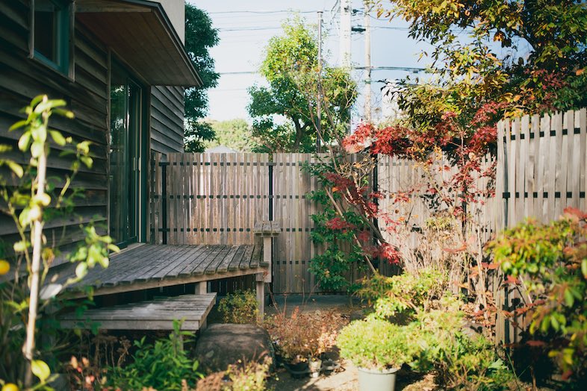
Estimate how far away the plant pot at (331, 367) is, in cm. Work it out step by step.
Endpoints: (321, 366), (340, 366)
Physical span ≈ 17.3 cm
Span in the image = 340 − 321 = 19 px
Focal length ≈ 490 px
Distance = focal length × physical span ÷ span in the image = 490 × 17.3 ÷ 19 = 446.2 cm
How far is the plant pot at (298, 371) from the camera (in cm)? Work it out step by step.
Endpoints: (285, 368), (309, 369)
Physical span ≈ 21.2 cm
Span in the image = √((309 − 285)² + (369 − 368)²) = 24 px
Distance = focal length × physical span ÷ span in the image = 490 × 21.2 ÷ 24 = 432.8 cm
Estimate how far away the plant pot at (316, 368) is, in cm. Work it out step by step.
Endpoints: (316, 359), (316, 377)
Physical span ≈ 16.3 cm
Span in the image = 377 − 359 = 18 px
Distance = focal length × physical span ÷ span in the image = 490 × 16.3 ÷ 18 = 443.7 cm
